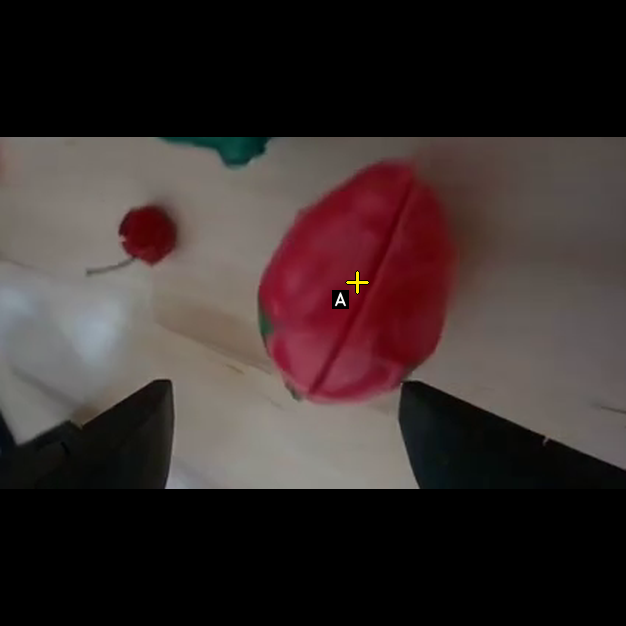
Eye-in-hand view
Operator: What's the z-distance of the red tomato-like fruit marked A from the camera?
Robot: 0.10 m
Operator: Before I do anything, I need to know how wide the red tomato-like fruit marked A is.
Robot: 0.05 m
